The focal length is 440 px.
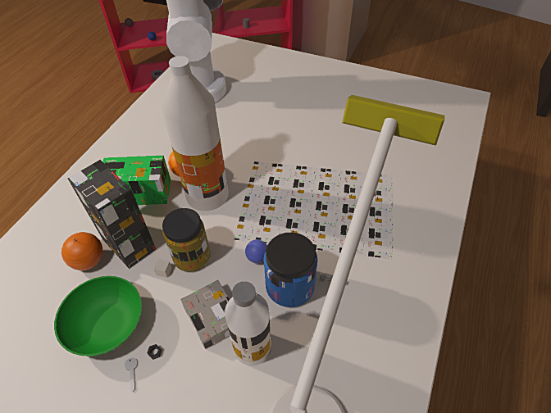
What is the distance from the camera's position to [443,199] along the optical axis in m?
0.88

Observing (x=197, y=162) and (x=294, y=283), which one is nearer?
(x=294, y=283)

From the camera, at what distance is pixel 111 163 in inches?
33.78

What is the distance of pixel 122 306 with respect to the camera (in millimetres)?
741

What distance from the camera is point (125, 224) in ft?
2.35

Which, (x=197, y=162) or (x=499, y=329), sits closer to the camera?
(x=197, y=162)

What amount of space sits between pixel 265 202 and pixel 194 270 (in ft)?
0.67

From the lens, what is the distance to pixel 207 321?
27.35 inches

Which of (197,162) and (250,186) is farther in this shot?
(250,186)

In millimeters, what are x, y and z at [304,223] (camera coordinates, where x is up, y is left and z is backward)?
(-33, -57, -850)

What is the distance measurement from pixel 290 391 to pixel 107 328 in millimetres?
318

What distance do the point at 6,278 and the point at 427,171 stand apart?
847mm

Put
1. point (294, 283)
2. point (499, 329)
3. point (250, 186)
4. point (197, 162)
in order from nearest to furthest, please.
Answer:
point (294, 283)
point (197, 162)
point (250, 186)
point (499, 329)

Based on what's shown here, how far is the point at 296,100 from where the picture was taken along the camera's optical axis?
42.86 inches

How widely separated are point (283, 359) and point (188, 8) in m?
0.72

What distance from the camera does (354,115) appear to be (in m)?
0.42

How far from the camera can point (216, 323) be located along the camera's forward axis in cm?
69.3

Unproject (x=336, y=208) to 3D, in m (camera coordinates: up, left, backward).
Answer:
(-0.004, -0.122, -0.872)

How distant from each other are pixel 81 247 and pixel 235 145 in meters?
0.40

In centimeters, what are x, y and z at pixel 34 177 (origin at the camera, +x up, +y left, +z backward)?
(12.3, 102.0, -183.5)

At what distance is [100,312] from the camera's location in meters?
0.73

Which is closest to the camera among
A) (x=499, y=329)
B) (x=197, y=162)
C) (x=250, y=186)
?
(x=197, y=162)

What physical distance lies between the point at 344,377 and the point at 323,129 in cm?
56.6
